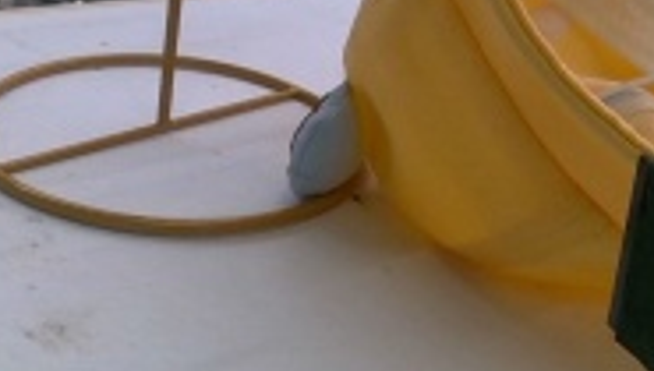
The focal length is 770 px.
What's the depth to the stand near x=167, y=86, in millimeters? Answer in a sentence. It's roughly 295 mm from the lens.
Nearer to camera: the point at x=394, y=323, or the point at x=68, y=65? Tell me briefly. Going with the point at x=394, y=323.
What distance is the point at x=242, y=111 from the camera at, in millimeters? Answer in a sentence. It's 336 mm away.
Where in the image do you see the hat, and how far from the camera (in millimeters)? x=577, y=26, 336 mm
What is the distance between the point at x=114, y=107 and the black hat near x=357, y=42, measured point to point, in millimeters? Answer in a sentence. There isn't a black hat in this view.
